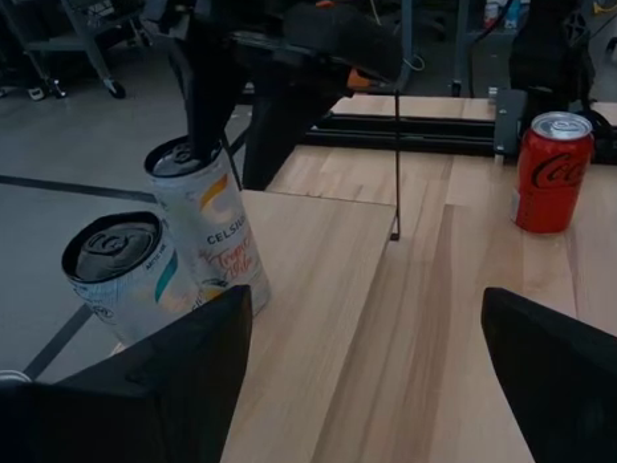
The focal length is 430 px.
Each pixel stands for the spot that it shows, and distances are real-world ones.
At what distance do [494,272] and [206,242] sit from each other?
0.968ft

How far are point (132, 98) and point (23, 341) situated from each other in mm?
2301

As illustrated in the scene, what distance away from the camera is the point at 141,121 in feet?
10.113

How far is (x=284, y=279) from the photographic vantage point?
0.414 m

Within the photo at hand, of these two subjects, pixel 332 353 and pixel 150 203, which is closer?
pixel 332 353

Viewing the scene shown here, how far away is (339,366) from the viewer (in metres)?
0.333

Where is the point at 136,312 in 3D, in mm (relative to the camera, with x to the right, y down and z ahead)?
(-92, 44, 237)

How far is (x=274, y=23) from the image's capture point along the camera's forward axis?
0.233 meters

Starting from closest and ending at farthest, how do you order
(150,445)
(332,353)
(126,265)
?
(150,445) → (126,265) → (332,353)

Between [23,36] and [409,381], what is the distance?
424.8cm

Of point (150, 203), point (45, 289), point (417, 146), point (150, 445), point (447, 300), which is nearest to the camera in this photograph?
point (150, 445)

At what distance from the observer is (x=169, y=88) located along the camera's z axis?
348.9 centimetres

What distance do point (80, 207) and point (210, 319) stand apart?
2.556 meters

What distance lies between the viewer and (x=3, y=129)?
131.36 inches

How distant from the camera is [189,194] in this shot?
0.291 meters

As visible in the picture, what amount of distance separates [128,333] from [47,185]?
2.743 meters

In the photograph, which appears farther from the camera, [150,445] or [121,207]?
[121,207]

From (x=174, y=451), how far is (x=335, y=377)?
277 mm

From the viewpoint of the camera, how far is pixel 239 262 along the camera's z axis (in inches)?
13.07

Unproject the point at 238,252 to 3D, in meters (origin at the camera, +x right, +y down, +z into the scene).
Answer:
(-0.052, 0.016, 0.327)

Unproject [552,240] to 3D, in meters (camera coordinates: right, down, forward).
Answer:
(0.271, 0.010, 0.456)

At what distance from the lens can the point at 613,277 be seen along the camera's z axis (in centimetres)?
40.6

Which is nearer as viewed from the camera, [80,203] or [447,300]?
[447,300]
